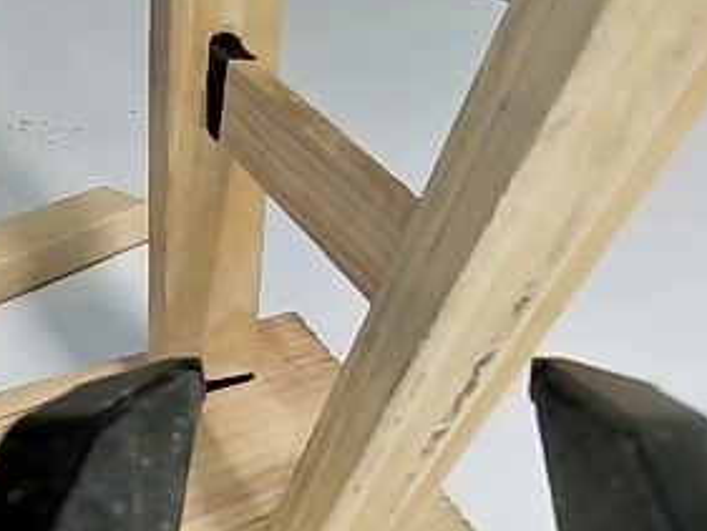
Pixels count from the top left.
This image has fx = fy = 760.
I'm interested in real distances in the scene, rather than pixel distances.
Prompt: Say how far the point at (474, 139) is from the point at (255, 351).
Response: 0.163 m.

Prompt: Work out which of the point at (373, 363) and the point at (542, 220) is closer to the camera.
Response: The point at (542, 220).

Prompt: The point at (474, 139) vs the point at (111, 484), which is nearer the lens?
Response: The point at (111, 484).

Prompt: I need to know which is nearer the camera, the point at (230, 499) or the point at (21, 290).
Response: The point at (230, 499).

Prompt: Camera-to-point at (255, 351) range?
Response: 0.260 m.

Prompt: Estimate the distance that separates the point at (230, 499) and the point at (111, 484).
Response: 0.153 m.

